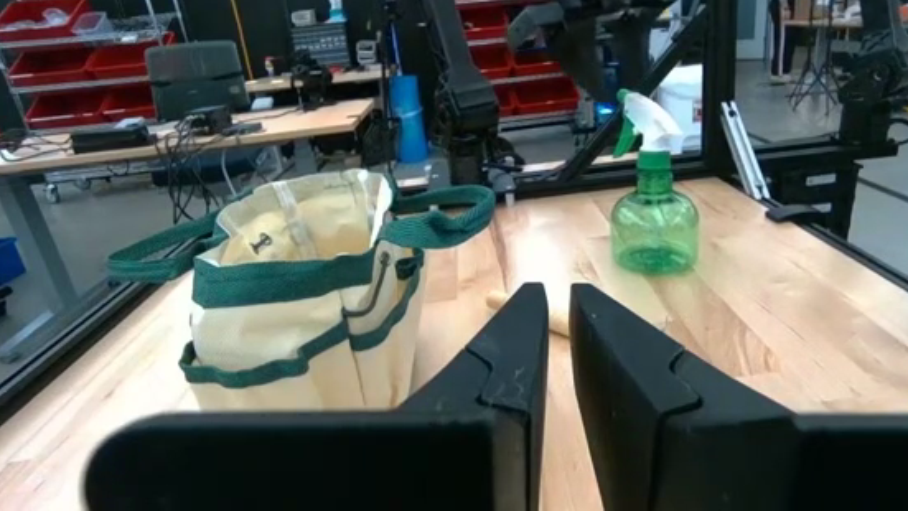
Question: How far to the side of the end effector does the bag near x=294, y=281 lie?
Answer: Left by 11.5cm.

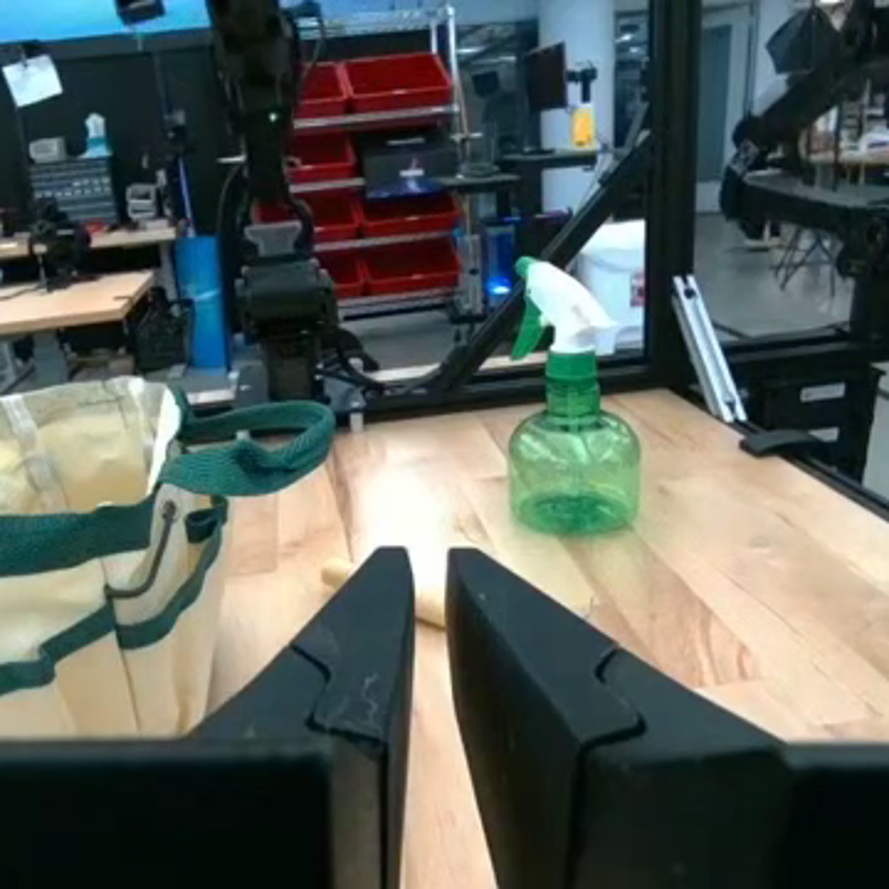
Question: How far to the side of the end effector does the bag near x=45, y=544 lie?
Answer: Left by 11.2cm.

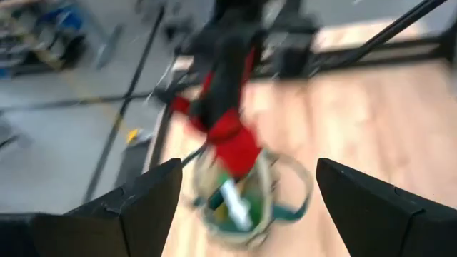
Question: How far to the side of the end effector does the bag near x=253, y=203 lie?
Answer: Right by 2.7cm.

